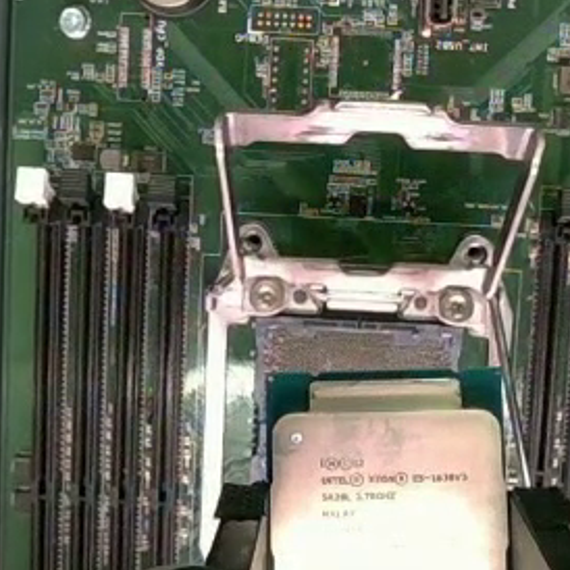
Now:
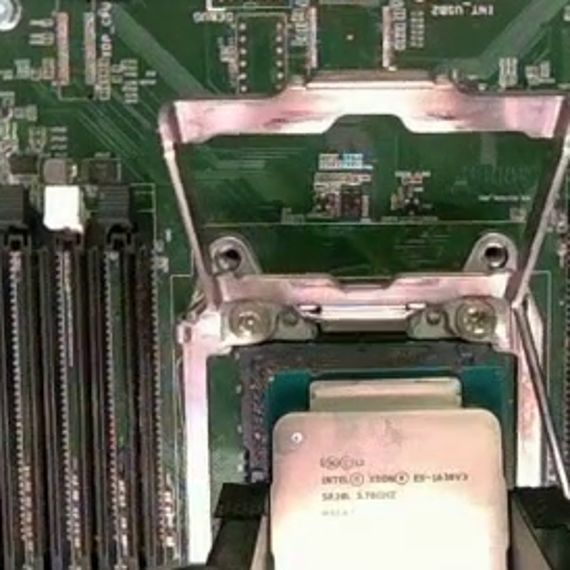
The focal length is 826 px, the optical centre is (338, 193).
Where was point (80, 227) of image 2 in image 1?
[131, 208]
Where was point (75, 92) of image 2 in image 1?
[132, 94]
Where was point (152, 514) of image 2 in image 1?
[173, 455]
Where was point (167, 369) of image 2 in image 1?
[193, 332]
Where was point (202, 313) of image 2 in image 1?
[227, 286]
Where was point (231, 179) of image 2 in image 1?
[258, 176]
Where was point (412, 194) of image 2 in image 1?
[410, 198]
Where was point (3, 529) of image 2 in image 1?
[46, 459]
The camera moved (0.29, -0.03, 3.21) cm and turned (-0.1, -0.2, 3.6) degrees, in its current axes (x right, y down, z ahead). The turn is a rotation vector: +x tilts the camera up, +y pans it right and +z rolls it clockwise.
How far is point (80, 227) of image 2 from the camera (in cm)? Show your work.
Match in image 1: (131, 208)
Lens distortion: small
With the camera's turn undone = (131, 208) rotated by (0.1, 0.2, -3.6) degrees = (135, 219)
Disparity in x = 135 − 80 = 55 px
Pixels from centre = 135 − 338 = -203 px
Depth = (focal length × move right − pixels from centre × move ahead) ÷ disparity = (826 × 0.29 − (-203) × 3.21) ÷ 55 = (239.54 − (-651.63)) ÷ 55 = 891.17 ÷ 55 = 16.2 cm
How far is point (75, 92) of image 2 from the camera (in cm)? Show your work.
Match in image 1: (132, 94)
Lens distortion: small
With the camera's turn undone = (132, 94) rotated by (0.1, 0.2, -3.6) degrees = (129, 106)
Disparity in x = 129 − 75 = 54 px
Pixels from centre = 129 − 338 = -209 px
Depth = (focal length × move right − pixels from centre × move ahead) ÷ disparity = (826 × 0.29 − (-209) × 3.21) ÷ 54 = (239.54 − (-670.89)) ÷ 54 = 910.43 ÷ 54 = 16.9 cm
